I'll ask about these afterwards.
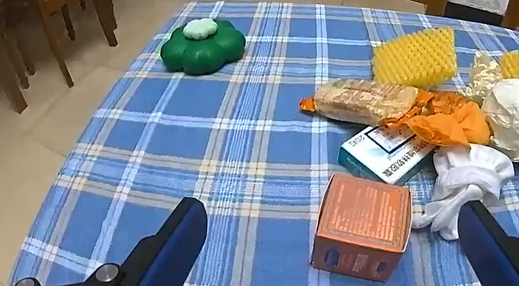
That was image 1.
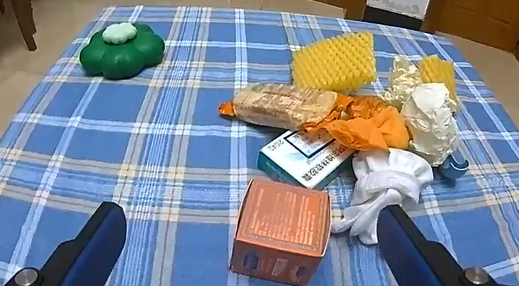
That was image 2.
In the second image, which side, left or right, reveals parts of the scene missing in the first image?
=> Right.
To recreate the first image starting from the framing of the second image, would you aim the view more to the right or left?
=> Left.
